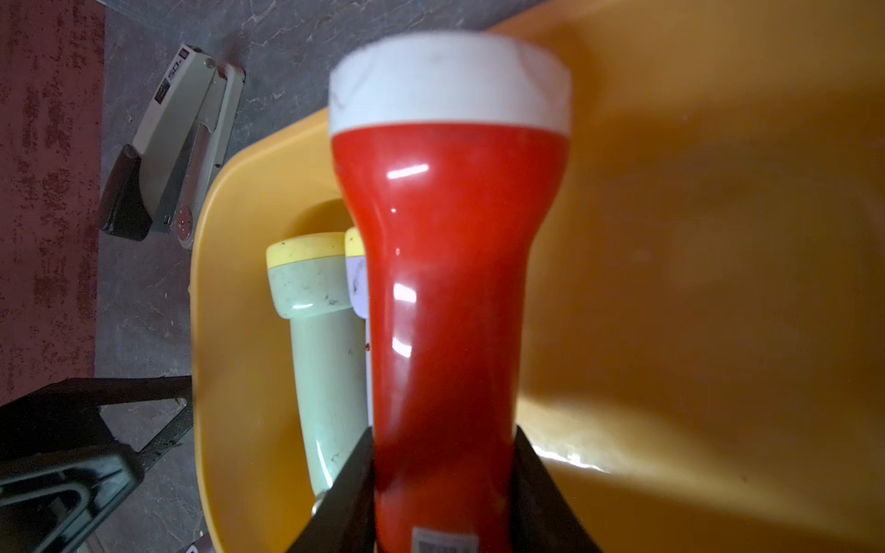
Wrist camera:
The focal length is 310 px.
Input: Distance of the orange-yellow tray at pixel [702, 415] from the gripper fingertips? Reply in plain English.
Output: Measured at the fingertips, my distance to the orange-yellow tray at pixel [702, 415] is 8.3 centimetres.
